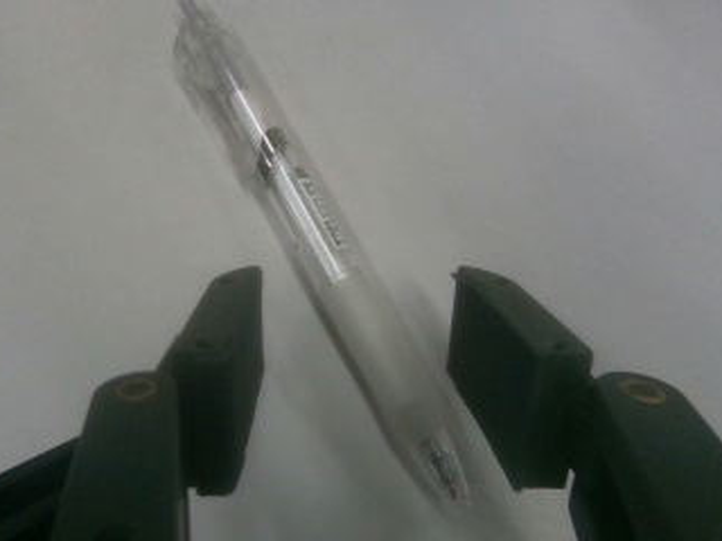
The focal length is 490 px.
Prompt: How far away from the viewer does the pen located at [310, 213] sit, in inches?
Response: 4.8

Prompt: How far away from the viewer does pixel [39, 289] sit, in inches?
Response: 4.6

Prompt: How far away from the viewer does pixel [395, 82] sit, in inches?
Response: 5.5

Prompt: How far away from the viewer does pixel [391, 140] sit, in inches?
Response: 5.3

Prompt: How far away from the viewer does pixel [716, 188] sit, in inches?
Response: 5.3

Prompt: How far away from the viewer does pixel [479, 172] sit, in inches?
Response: 5.2

